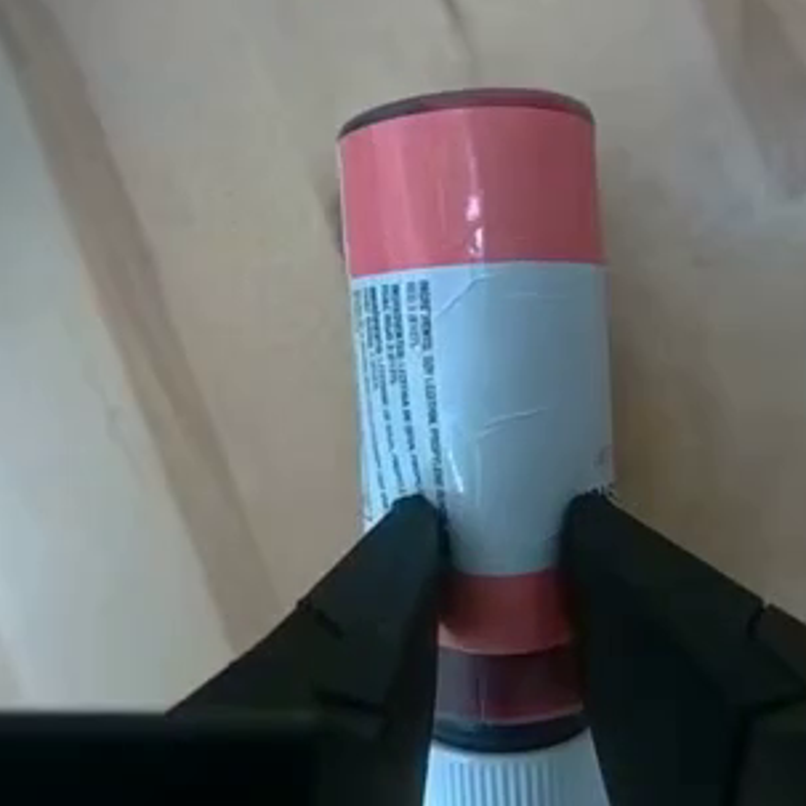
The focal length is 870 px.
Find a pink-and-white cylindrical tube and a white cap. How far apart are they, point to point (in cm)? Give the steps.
Pink-and-white cylindrical tube: pixel (464, 160), depth ≈ 9.7 cm
White cap: pixel (517, 799), depth ≈ 10.1 cm
Difference across the image ≈ 7.4 cm
Depth difference = 10.1 − 9.7 = 0.4 cm
Straight-line distance = √(difference across the image² + depth difference²) = √(7.4² + 0.4²) = 7.4 cm
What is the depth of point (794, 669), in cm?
6.4
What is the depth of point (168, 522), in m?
0.139
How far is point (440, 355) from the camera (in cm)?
10.0
